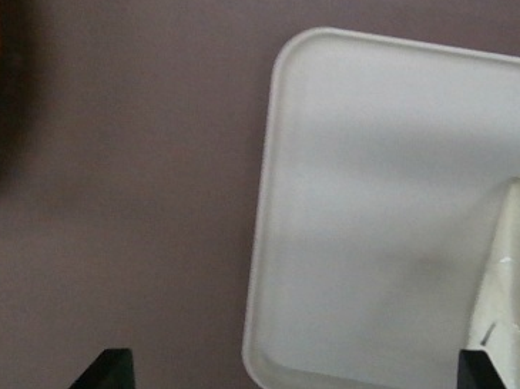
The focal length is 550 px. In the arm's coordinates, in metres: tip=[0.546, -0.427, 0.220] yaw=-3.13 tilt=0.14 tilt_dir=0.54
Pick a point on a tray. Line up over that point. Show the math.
Tray: at (399, 140)
Spot straight below the gripper: (360, 183)
Offset right in the picture ≈ 0.026 m
Offset up in the picture ≈ 0.030 m
Picture right, in the arm's axes = (cos(yaw), sin(yaw)) = (cos(-3.13), sin(-3.13)) = (-1.000, -0.012)
Picture up, in the arm's axes = (-sin(yaw), cos(yaw)) = (0.012, -1.000)
Move = offset right · picture right + offset up · picture up = 0.026 · (-1.000, -0.012) + 0.030 · (0.012, -1.000) = (-0.026, -0.030) m
Target = tip + move = (0.546, -0.427) + (-0.026, -0.030) = (0.520, -0.457) m
Distance to move = √((-0.026)² + (-0.030)²) = 0.040 m
Lined up to begin with (within 0.02 m)? 0.040 ≥ 0.02, so no
